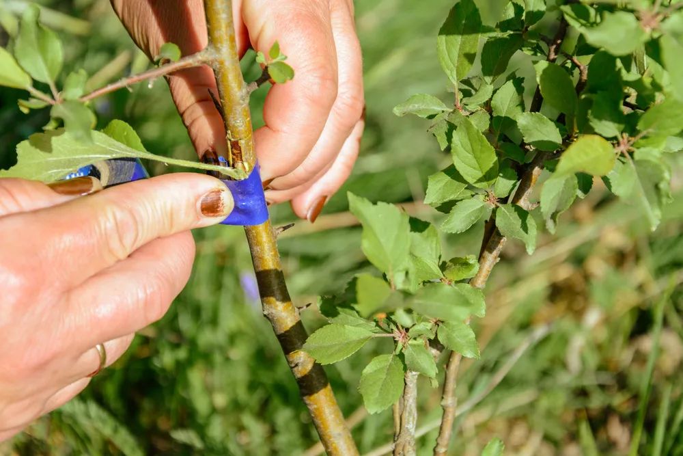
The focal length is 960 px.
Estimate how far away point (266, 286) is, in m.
0.357
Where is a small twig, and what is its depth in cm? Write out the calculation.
Position in the image: (151, 74)
Opposite edges: (79, 100), (210, 53)
Size in the image = √((210 − 79)² + (100 − 53)²) = 139 px
True size ≈ 4.2 cm
Depth = focal length × true size ÷ size in the image = 960 × 4.2 ÷ 139 = 29.0 cm
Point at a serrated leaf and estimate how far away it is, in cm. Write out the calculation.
Position in the image: (383, 234)
Opposite edges: (352, 193), (401, 271)
Size in the image = √((401 − 352)² + (271 − 193)²) = 92 px
True size ≈ 2.6 cm
Depth = focal length × true size ÷ size in the image = 960 × 2.6 ÷ 92 = 27.1 cm
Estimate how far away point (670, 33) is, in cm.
25.9
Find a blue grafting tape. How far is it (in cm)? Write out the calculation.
Position in the image: (247, 201)
Opposite edges: (245, 225), (257, 164)
Size in the image = √((257 − 245)² + (225 − 164)²) = 62 px
True size ≈ 2.2 cm
Depth = focal length × true size ÷ size in the image = 960 × 2.2 ÷ 62 = 34.1 cm
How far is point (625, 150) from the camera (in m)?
0.284
